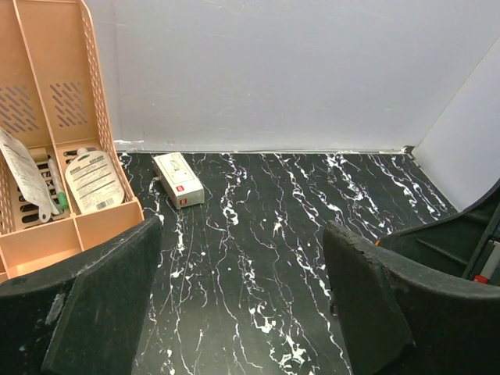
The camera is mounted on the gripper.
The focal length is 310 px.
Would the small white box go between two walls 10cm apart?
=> yes
